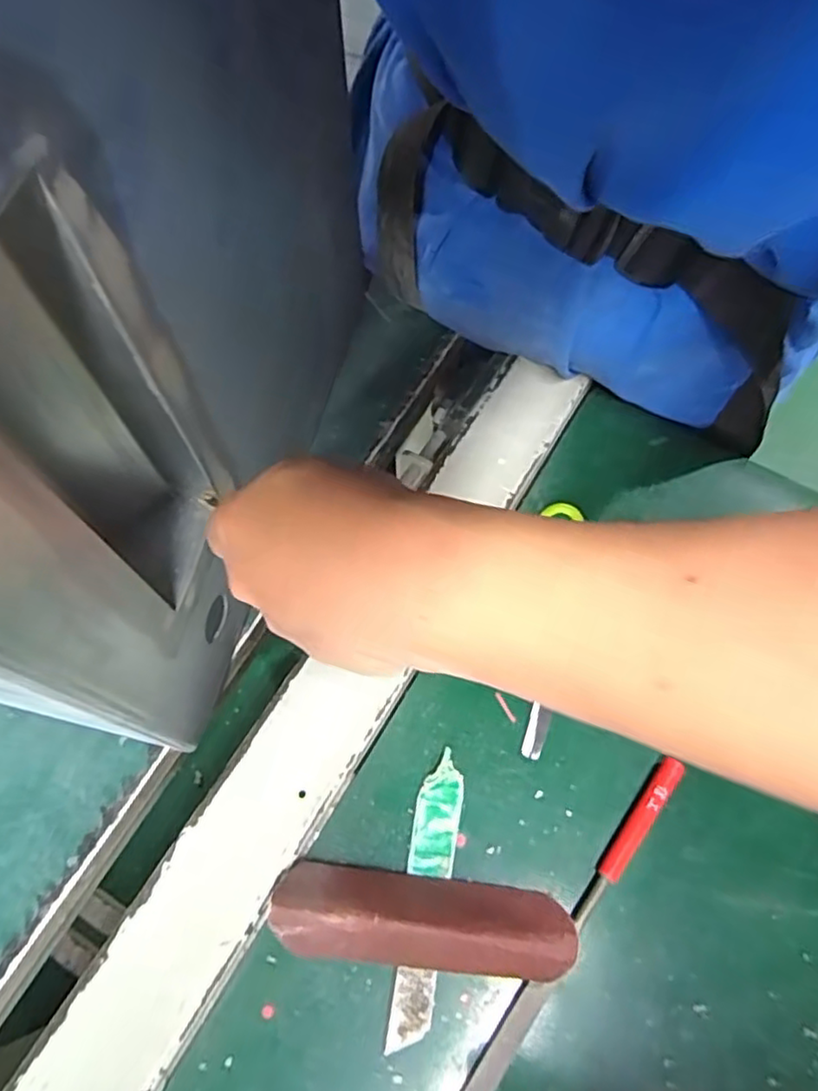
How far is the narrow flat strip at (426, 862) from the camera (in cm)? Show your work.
Edges: (448, 746), (404, 1049)
True span ≈ 13.1 cm
Span in the image = √((448 − 404)² + (1049 − 746)²) = 306 px
Focal length ≈ 650 px
Distance = focal length × true span ÷ span in the image = 650 × 13.1 ÷ 306 = 27.8 cm
